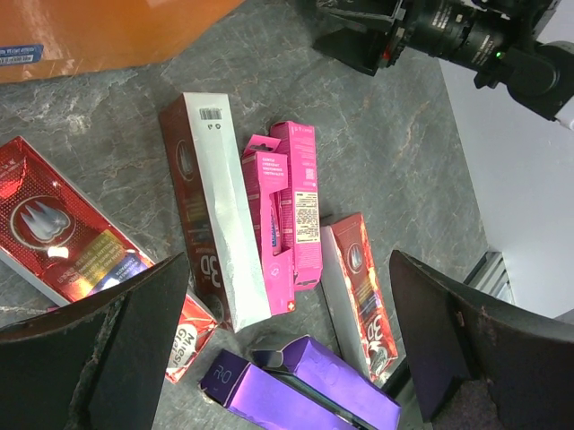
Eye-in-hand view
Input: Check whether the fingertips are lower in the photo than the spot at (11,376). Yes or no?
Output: no
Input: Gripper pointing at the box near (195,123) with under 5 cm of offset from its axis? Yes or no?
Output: no
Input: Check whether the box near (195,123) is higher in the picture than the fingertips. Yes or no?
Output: yes
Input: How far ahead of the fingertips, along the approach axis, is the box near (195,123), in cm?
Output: 14.8 cm
